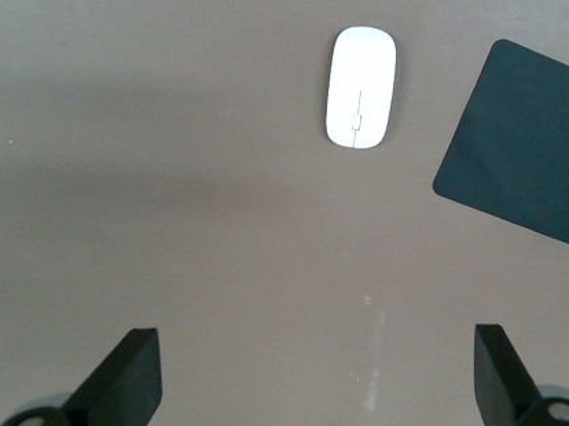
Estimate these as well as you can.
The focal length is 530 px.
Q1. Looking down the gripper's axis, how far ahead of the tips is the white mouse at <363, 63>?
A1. 12.9 in.

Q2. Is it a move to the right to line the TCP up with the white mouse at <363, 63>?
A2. yes

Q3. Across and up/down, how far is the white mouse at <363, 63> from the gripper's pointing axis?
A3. Right: 0.7 in, up: 3.9 in.

